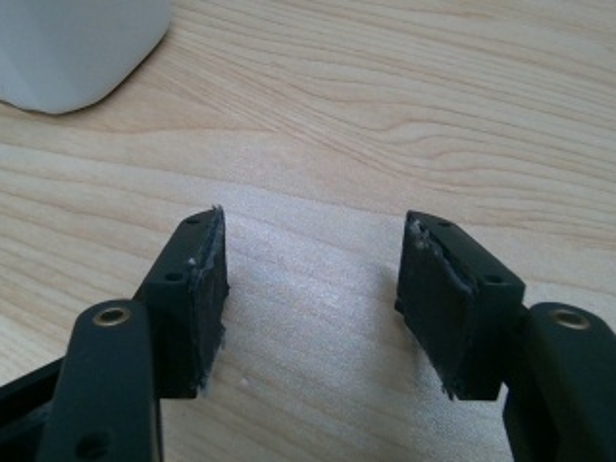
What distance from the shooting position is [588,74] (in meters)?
0.159

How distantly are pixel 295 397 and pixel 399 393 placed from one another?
2.4 centimetres

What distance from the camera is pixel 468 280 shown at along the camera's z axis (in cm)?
7.3

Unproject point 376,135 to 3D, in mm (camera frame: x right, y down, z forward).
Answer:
(22, -31, 138)

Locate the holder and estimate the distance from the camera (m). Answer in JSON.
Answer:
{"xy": [37, 49], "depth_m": 0.111}

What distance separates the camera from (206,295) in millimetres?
75

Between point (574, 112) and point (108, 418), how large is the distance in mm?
166

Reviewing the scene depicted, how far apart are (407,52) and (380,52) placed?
0.40 inches

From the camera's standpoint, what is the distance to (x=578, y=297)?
0.377 ft

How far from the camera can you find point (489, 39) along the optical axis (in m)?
0.167

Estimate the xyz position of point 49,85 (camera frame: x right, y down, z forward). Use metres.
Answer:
(-0.079, -0.044, 0.122)

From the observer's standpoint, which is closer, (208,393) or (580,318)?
(580,318)

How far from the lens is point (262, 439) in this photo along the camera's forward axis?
3.62 inches

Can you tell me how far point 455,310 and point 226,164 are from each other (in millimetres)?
82

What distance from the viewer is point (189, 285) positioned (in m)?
0.068

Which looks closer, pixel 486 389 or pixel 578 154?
pixel 486 389

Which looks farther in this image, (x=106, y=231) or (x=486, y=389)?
(x=106, y=231)

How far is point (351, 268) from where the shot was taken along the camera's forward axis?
11.4 centimetres
